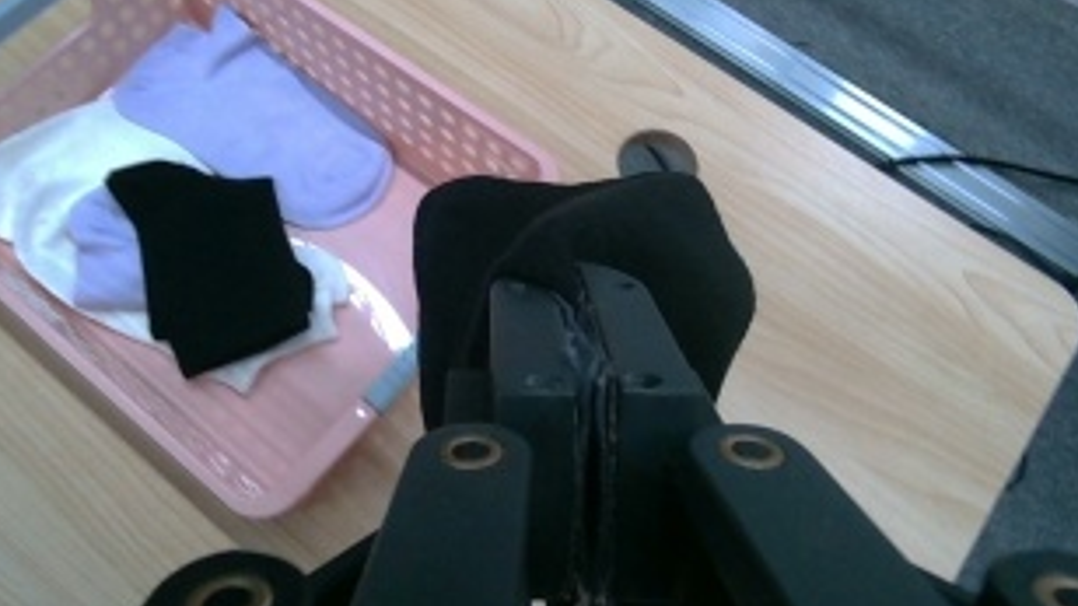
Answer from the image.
**Question:** Imagine wiping the image blank with a sideways stroke beginning at the right border. Does the perforated pink basket located at (257, 443) vanish ahead of the centre point?
**Answer:** no

**Question:** Which side edge of the image, left or right, would the lilac sock located at (211, 89) reach if pushed sideways along the longest route out?
**Answer:** right

